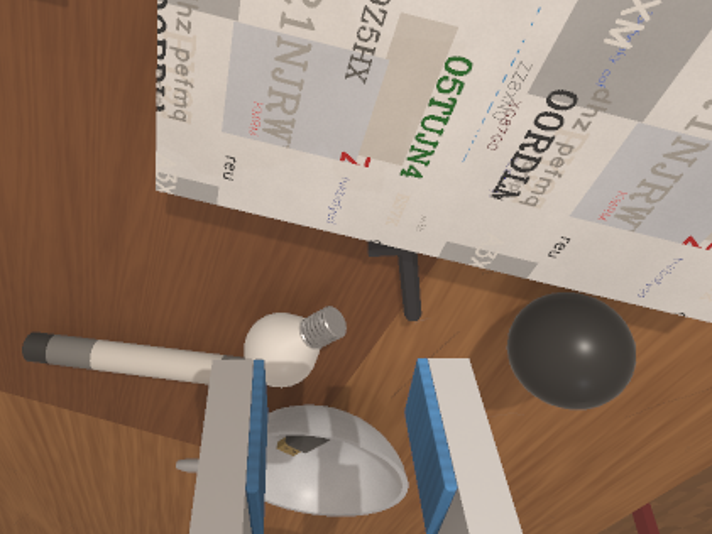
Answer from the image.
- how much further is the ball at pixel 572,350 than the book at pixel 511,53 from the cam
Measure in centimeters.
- 5.1 centimeters.
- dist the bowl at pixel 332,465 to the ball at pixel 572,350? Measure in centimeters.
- 18.3 centimeters.
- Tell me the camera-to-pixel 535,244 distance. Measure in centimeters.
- 18.6 centimeters.
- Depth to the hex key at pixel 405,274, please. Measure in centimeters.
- 20.9 centimeters.
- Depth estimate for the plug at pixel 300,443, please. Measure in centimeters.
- 29.7 centimeters.
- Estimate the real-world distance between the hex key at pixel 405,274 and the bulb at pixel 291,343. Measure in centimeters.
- 5.3 centimeters.
